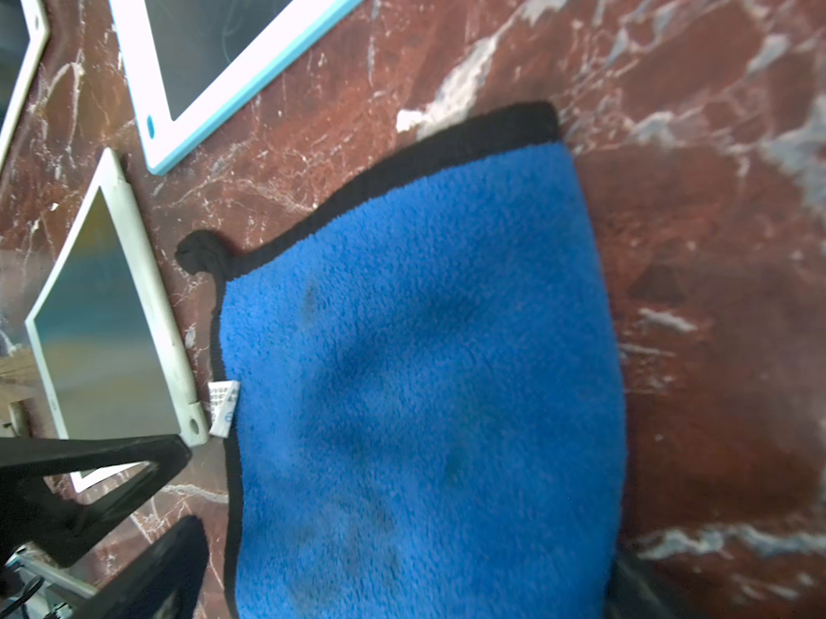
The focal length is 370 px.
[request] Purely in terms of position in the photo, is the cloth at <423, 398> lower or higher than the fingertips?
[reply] higher
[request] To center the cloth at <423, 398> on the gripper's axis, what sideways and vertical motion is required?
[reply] right by 0.010 metres, then up by 0.025 metres
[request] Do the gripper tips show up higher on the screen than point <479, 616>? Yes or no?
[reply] yes
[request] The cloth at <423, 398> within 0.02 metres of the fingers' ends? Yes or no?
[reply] no
